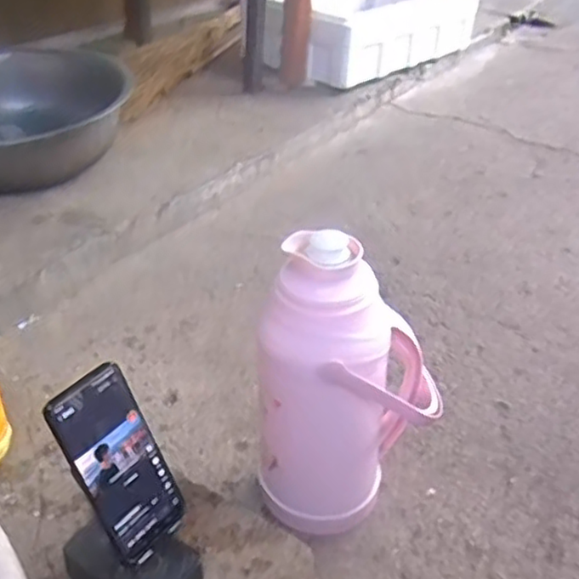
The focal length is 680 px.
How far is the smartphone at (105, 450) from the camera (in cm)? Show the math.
Edges: (62, 390), (148, 558)
True size parallel to the image plane ≈ 16.2 cm
Size in the image = √((148 − 62)² + (558 − 390)²) = 189 px
Distance = focal length × true size / size in the image = 680 × 16.2 / 189 = 58.3 cm
